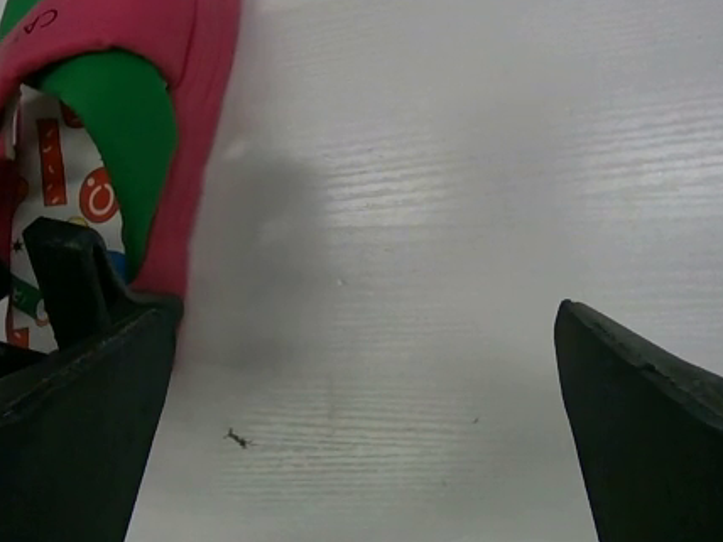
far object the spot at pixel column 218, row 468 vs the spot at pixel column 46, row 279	The spot at pixel column 218, row 468
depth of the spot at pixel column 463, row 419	30cm
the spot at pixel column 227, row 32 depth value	31cm
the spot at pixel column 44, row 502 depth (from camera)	10cm
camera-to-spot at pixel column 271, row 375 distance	32cm
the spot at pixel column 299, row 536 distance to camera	32cm
